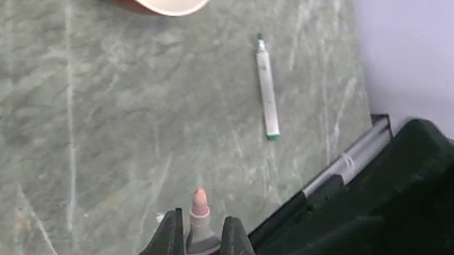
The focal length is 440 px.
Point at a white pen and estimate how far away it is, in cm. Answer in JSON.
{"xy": [263, 55], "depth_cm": 45.8}
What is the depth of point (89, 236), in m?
0.321
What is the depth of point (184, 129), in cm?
38.7
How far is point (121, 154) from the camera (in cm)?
33.9
